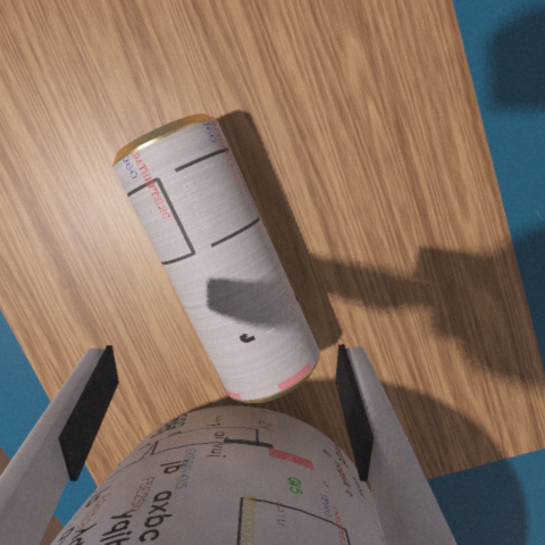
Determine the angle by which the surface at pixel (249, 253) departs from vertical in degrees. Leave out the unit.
49
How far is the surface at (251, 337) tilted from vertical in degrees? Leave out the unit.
84
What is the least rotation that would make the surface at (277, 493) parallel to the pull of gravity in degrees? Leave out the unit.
7
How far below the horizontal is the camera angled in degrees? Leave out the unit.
75
